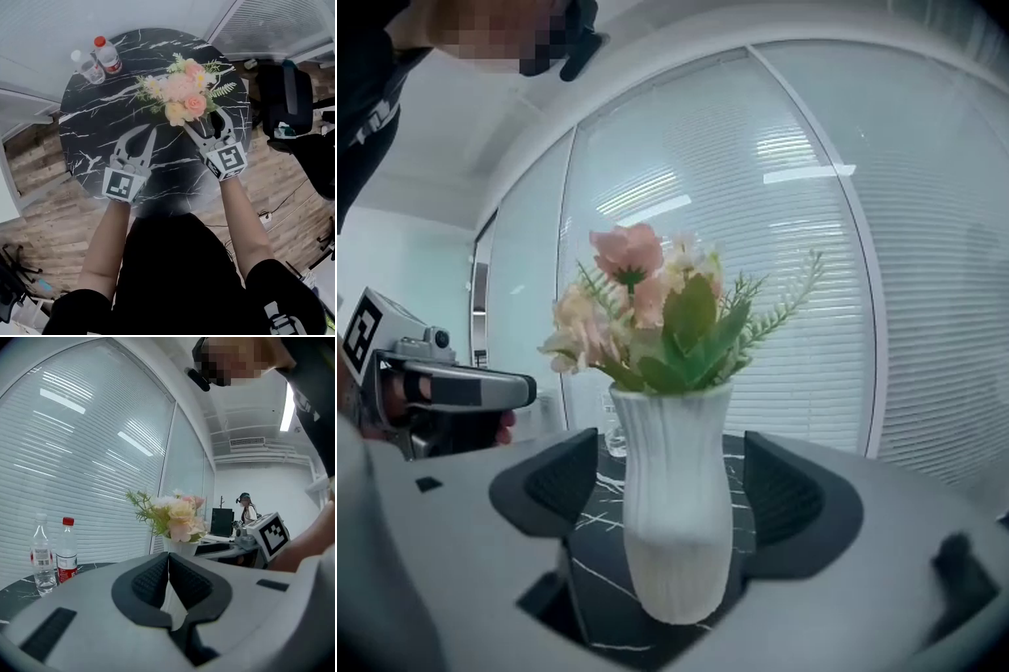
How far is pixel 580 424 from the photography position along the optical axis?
0.79m

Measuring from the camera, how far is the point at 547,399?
874 millimetres

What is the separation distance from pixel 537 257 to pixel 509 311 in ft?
1.50

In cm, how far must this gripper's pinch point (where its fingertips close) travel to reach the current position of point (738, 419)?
50.5

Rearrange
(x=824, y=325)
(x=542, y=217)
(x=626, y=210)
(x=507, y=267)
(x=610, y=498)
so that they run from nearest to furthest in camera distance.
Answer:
(x=610, y=498) → (x=824, y=325) → (x=626, y=210) → (x=542, y=217) → (x=507, y=267)

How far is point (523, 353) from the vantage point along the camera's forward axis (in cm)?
98.0

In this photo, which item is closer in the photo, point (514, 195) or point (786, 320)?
point (786, 320)

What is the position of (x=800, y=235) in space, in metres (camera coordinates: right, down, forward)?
(0.338, -0.262, 0.440)

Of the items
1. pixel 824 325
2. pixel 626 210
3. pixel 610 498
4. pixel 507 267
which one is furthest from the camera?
pixel 507 267

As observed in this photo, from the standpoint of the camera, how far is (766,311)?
49.4 centimetres

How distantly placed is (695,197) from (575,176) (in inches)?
29.35

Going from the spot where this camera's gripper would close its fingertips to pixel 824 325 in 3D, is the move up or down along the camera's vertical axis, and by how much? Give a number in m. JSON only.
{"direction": "up", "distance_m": 0.076}

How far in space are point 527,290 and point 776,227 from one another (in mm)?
1207

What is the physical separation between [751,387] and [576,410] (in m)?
0.72

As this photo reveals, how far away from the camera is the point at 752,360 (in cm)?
51.2

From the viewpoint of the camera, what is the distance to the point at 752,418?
1.688ft

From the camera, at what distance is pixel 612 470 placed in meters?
0.38

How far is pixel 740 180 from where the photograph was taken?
495mm

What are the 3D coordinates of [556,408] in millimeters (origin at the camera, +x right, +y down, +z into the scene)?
(-564, 352, 850)

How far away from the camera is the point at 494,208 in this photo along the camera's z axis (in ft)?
4.43

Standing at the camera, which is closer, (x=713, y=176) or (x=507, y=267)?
(x=713, y=176)

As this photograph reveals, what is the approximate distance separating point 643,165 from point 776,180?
518 millimetres

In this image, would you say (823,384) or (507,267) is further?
(507,267)

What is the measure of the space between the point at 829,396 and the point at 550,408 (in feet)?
3.74

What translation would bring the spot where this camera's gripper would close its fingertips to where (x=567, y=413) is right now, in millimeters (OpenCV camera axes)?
(-479, 309, 715)

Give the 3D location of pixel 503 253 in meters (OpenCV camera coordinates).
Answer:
(-1.289, -0.628, 1.152)

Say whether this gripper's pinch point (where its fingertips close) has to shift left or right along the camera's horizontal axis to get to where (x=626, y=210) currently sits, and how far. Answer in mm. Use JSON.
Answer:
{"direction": "left", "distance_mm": 164}
